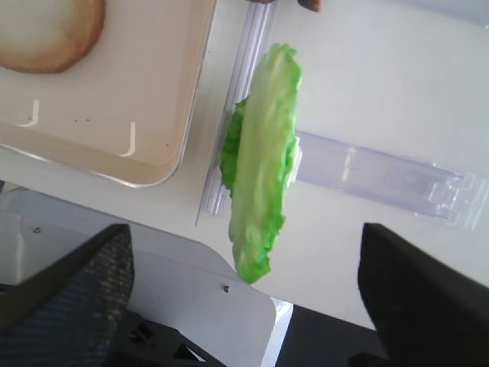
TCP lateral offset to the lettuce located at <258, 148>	Right by 6 mm
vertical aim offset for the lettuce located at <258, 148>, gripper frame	Up by 18 mm
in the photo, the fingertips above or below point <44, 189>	Below
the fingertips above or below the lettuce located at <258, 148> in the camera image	Below
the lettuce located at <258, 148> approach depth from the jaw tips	48 mm
